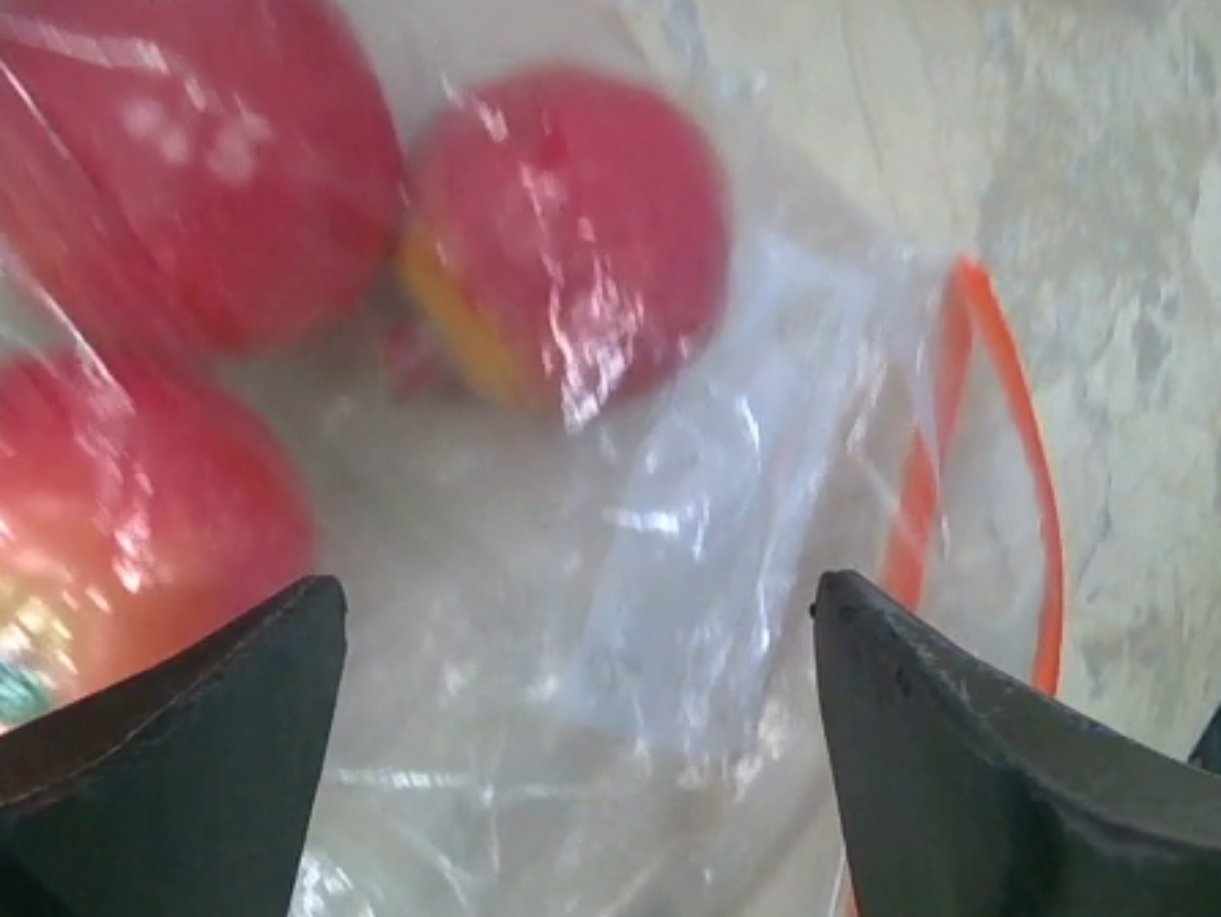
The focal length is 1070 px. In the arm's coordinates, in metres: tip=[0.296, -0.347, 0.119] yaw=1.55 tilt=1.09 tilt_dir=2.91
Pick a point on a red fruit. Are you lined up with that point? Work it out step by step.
Red fruit: pixel (53, 524)
Spot straight below the gripper: (426, 618)
Offset right in the picture ≈ -0.069 m
Offset up in the picture ≈ 0.011 m
Picture right, in the arm's axes = (cos(yaw), sin(yaw)) = (cos(1.55), sin(1.55)) = (0.021, 1.000)
Picture up, in the arm's axes = (-sin(yaw), cos(yaw)) = (-1.000, 0.021)
Move = offset right × picture right + offset up × picture up = -0.069 × (0.021, 1.000) + 0.011 × (-1.000, 0.021) = (-0.012, -0.069) m
New position = tip + move = (0.296, -0.347) + (-0.012, -0.069) = (0.284, -0.416) m
Distance to move = √((-0.012)² + (-0.069)²) = 0.070 m
Lined up (within 0.02 m)? 0.070 ≥ 0.02, so no
